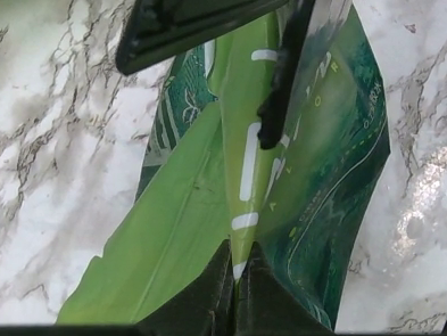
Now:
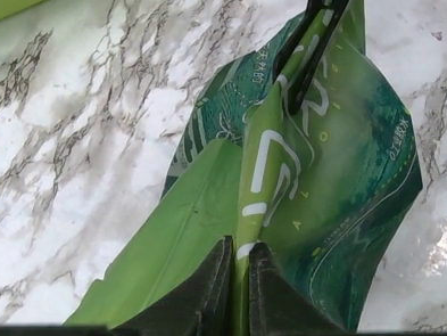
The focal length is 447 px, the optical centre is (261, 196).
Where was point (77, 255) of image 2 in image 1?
[49, 267]
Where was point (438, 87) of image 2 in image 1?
[413, 80]
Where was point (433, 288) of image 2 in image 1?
[417, 283]
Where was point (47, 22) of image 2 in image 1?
[1, 18]
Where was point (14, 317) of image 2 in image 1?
out of view
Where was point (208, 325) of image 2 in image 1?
on the gripper
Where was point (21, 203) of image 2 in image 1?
out of view
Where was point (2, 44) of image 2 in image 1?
out of view
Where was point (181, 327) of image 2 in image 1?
on the gripper
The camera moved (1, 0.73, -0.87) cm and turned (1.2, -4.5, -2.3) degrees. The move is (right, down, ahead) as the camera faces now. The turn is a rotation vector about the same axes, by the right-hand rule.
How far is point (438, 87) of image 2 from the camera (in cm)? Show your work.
Match in image 1: (413, 80)
Lens distortion: small
Without the rotation = (413, 80) rotated by (-1.2, 4.5, 2.3) degrees = (457, 94)
Parallax in x = 457 - 438 = 19 px
Pixels from centre = 457 - 261 = 196 px
Depth = (focal length * move right - pixels from centre * move ahead) / parallax = (447 * 1 - 196 * (-0.87)) / 19 = (447 - (-170.52)) / 19 = 617.52 / 19 = 32.5 cm
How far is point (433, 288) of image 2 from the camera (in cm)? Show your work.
Match in image 1: (417, 283)
Lens distortion: small
Without the rotation = (417, 283) rotated by (-1.2, 4.5, 2.3) degrees = (454, 303)
Parallax in x = 454 - 433 = 21 px
Pixels from centre = 454 - 261 = 193 px
Depth = (focal length * move right - pixels from centre * move ahead) / parallax = (447 * 1 - 193 * (-0.87)) / 21 = (447 - (-167.91)) / 21 = 614.91 / 21 = 29.3 cm
